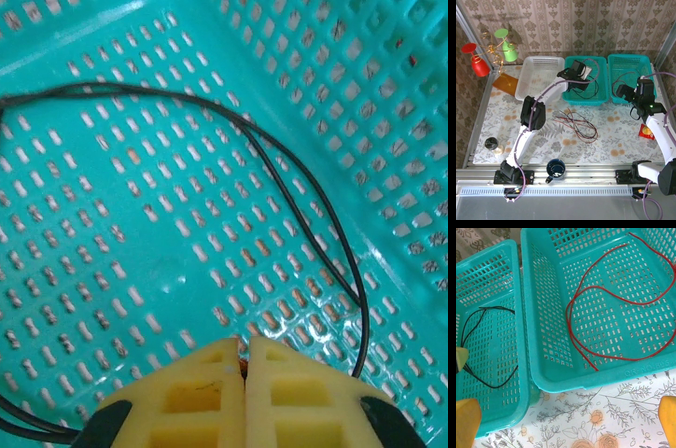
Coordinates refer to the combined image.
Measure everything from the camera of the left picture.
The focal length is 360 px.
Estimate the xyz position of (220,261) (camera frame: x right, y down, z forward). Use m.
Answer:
(-0.001, 0.018, 0.177)

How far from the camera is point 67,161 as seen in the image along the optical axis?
7.23 inches

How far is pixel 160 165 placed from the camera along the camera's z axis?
18.8 centimetres

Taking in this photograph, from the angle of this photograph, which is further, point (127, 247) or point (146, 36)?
point (146, 36)

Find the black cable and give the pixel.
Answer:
(218, 107)

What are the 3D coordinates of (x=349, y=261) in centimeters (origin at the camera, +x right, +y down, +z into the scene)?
(6.1, 1.8, 17.3)

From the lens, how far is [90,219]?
178 millimetres

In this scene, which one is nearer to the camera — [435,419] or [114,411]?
[114,411]

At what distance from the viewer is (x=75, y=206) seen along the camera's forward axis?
0.586 ft

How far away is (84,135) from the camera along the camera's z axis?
18.7 centimetres

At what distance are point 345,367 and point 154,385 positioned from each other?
0.127 meters

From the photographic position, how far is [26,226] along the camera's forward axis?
174 millimetres

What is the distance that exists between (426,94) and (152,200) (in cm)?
12.7

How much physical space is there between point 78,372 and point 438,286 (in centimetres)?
16.9

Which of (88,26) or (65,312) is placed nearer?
(65,312)

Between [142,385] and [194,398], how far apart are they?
11 millimetres

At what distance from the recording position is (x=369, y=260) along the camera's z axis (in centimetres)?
18.1

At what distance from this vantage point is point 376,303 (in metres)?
0.177
